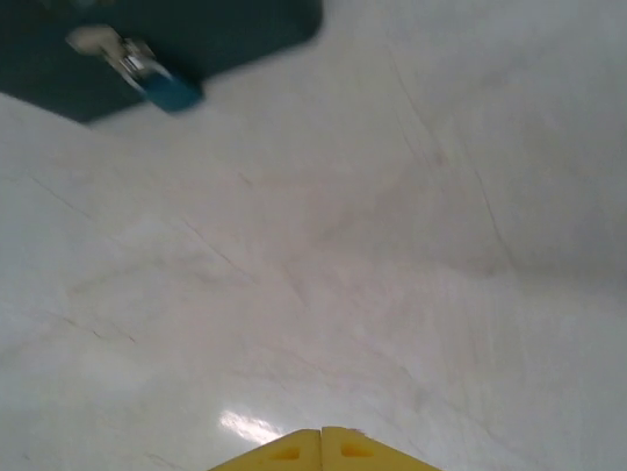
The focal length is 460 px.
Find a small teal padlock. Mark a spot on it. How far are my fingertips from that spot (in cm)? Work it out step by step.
Where the fingertips would meet: pixel (320, 453), depth ~ 9.3 cm
Small teal padlock: pixel (130, 57), depth ~ 21.1 cm
Ahead = object depth - fingertip depth = 21.1 - 9.3 = 11.8 cm
Right of the fingertips ~ -8.6 cm
Down from the fingertips ~ -13.9 cm
Total distance = sqrt(ahead**2 + right**2 + down**2) = sqrt(11.8**2 + (-8.6)**2 + (-13.9)**2) = 20.2 cm
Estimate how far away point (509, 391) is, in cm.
19.0
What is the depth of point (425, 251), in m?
0.203
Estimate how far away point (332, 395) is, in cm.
21.9
